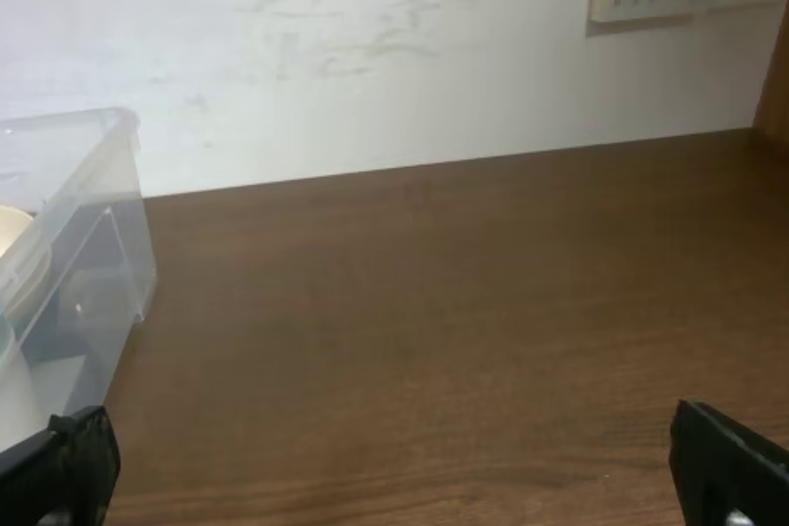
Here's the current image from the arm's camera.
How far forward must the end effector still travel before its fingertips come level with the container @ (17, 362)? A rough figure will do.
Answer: 109 mm
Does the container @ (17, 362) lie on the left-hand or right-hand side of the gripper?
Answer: Left
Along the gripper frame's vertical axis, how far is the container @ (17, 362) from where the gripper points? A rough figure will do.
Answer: 70 mm down
